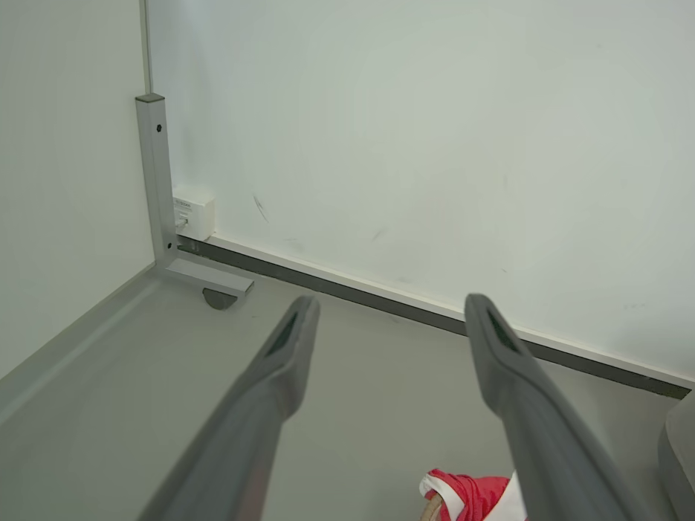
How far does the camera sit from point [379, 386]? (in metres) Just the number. 0.681
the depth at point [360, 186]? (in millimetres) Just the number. 733
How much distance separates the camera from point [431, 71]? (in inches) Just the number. 23.7
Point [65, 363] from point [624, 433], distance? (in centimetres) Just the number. 105.8
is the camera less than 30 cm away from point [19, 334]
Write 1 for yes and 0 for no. 0
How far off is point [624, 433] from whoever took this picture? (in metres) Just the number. 0.674
